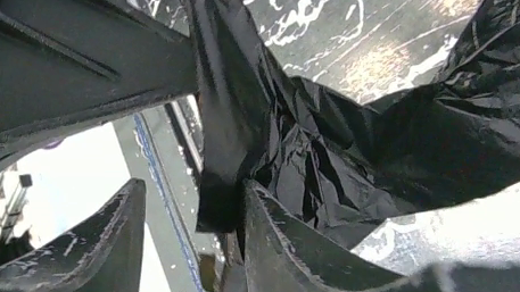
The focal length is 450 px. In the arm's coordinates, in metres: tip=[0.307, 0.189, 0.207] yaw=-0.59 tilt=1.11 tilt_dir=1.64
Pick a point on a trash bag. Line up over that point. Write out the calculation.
Trash bag: at (442, 143)
Where the gripper would land: (418, 152)
Gap right in the image ≈ 0.010 m
Gap up in the image ≈ 0.005 m
Image right, in the arm's axes = (cos(yaw), sin(yaw)) = (cos(-0.59), sin(-0.59)) = (0.831, -0.556)
Image up, in the arm's axes = (-sin(yaw), cos(yaw)) = (0.556, 0.831)
Move = gap right × image right + gap up × image up = 0.010 × (0.831, -0.556) + 0.005 × (0.556, 0.831) = (0.011, -0.001) m
Target = tip + move = (0.307, 0.189) + (0.011, -0.001) = (0.318, 0.188) m
Distance to move = √(0.011² + (-0.001)²) = 0.011 m
Lined up to begin with (within 0.02 m)? 0.011 < 0.02, so yes
